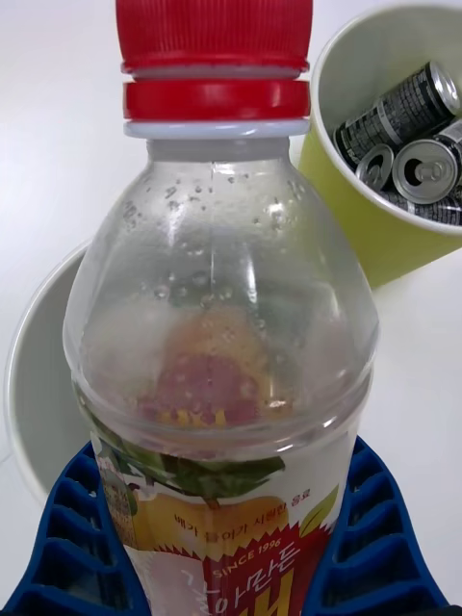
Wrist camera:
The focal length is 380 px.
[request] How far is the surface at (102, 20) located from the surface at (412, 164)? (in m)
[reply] 0.493 m
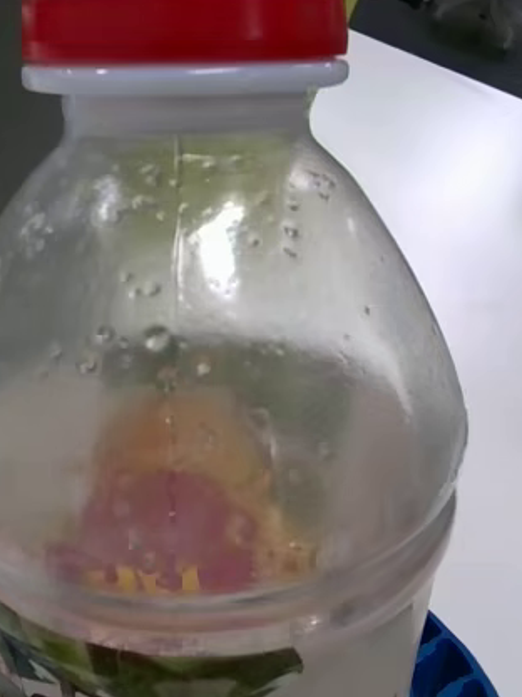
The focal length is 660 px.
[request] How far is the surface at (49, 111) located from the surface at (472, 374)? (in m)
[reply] 0.350 m
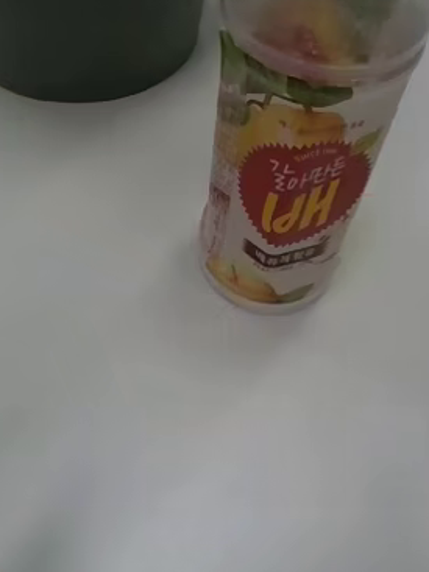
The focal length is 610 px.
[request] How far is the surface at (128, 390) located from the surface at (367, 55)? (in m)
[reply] 0.169 m
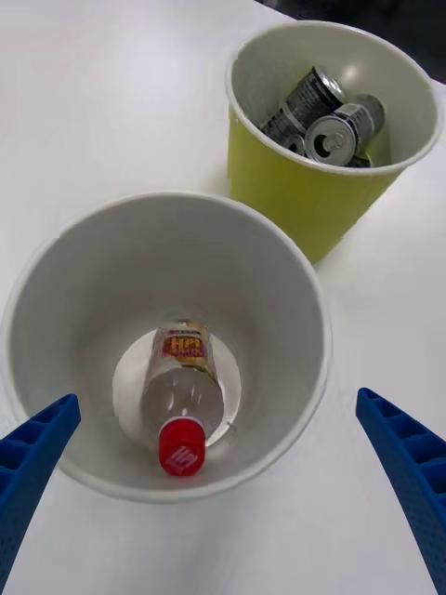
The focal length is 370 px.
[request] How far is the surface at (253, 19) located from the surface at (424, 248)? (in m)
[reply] 0.585 m
